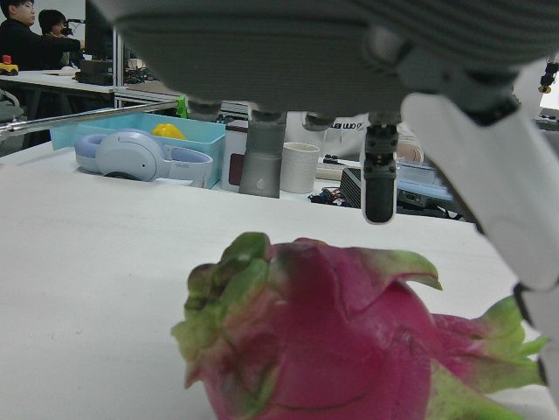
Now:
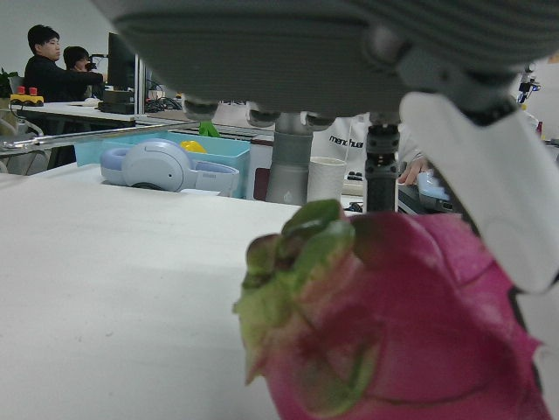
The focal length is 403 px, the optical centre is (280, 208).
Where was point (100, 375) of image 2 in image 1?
[69, 371]
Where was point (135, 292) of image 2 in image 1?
[105, 290]
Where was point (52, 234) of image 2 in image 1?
[27, 229]
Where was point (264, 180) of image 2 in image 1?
[238, 166]
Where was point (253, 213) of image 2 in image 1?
[223, 205]
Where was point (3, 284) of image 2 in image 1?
out of view
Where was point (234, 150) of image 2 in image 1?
[210, 134]
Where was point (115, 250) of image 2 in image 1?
[87, 246]
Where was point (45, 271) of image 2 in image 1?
[20, 269]
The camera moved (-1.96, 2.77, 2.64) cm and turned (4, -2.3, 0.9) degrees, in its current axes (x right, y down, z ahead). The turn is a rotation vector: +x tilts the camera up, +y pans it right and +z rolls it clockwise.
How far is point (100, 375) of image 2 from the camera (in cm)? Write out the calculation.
In image 1: (69, 371)
Lens distortion: small
Corrected for the turn = (69, 371) rotated by (-4, 2.3, -0.9) degrees = (86, 404)
Shift in y = 404 - 375 = 29 px
Pixels from centre = 404 - 208 = 196 px
Depth = (focal length · move down - pixels from centre · move ahead) / shift = (403 · 2.77 - 196 · 2.64) / 29 = (1116.31 - 517.44) / 29 = 598.87 / 29 = 20.7 cm
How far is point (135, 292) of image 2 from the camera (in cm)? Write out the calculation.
In image 1: (105, 290)
Lens distortion: small
Corrected for the turn = (105, 290) rotated by (-4, 2.3, -0.9) degrees = (123, 321)
Shift in y = 321 - 292 = 29 px
Pixels from centre = 321 - 208 = 113 px
Depth = (focal length · move down - pixels from centre · move ahead) / shift = (403 · 2.77 - 113 · 2.64) / 29 = (1116.31 - 298.32) / 29 = 817.99 / 29 = 28.2 cm
